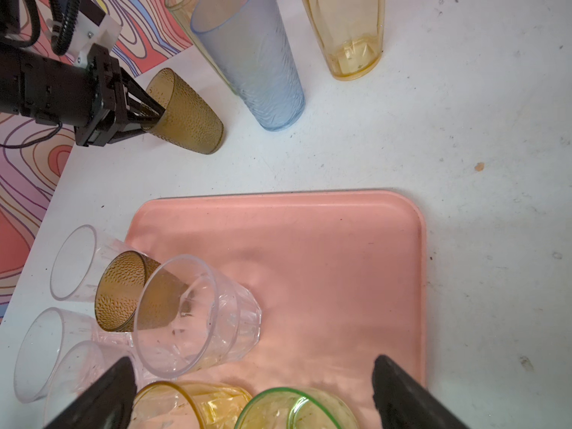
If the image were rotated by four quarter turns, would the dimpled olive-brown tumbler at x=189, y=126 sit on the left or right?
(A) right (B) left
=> (B)
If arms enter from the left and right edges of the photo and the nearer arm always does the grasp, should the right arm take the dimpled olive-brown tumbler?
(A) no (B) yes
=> (A)
